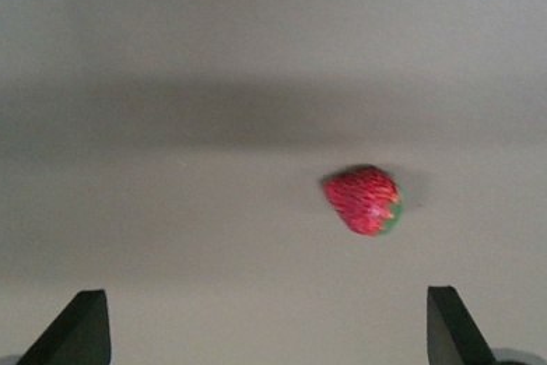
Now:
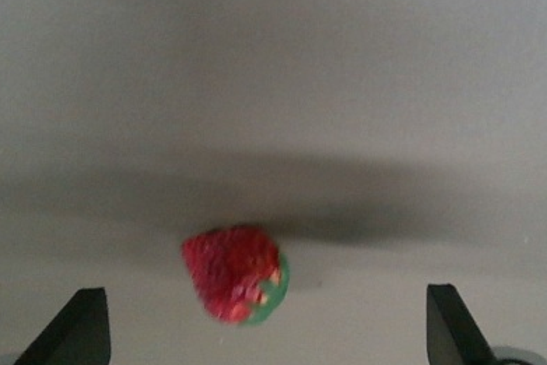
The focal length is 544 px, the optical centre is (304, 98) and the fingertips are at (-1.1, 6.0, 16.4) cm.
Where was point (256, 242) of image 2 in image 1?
[379, 178]
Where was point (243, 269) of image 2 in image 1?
[372, 197]
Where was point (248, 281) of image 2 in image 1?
[376, 204]
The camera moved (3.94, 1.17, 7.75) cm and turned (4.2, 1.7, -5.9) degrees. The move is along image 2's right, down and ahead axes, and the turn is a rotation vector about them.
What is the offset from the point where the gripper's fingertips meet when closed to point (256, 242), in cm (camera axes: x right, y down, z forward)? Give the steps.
Same point in image 1: (379, 178)
Lens distortion: small
With the camera's turn undone = (379, 178) rotated by (-4.2, -1.7, 5.9) degrees = (353, 225)
Shift in x = 353 - 256 = 97 px
Pixels from centre = 353 - 304 = 49 px
Depth = (focal length * move right - pixels from centre * move ahead) / shift = (544 * 3.94 - 49 * 7.75) / 97 = (2143.36 - 379.75) / 97 = 1763.61 / 97 = 18.2 cm
Right of the camera = (x - centre x) * depth / focal length = (256 - 304) * 18.2 / 544 = -1.6 cm
Down from the camera = (y - centre y) * depth / focal length = (242 - 98) * 18.2 / 544 = 4.8 cm
From the fingertips = (right, down, depth) - fingertips = (-1.6, 4.8, 18.2) - (-1.1, 6.0, 16.4) = (-0.5, -1.2, 1.8) cm
Between the fingers? no
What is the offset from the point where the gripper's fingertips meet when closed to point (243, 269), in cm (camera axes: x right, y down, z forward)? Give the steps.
Same point in image 1: (372, 197)
Lens distortion: small
With the camera's turn undone = (372, 197) rotated by (-4.2, -1.7, 5.9) degrees = (344, 244)
Shift in x = 344 - 243 = 101 px
Pixels from centre = 344 - 304 = 40 px
Depth = (focal length * move right - pixels from centre * move ahead) / shift = (544 * 3.94 - 40 * 7.75) / 101 = (2143.36 - 310) / 101 = 1833.36 / 101 = 18.2 cm
Right of the camera = (x - centre x) * depth / focal length = (243 - 304) * 18.2 / 544 = -2.0 cm
Down from the camera = (y - centre y) * depth / focal length = (269 - 98) * 18.2 / 544 = 5.7 cm
From the fingertips = (right, down, depth) - fingertips = (-2.0, 5.7, 18.2) - (-1.1, 6.0, 16.4) = (-0.9, -0.3, 1.8) cm
Between the fingers? no
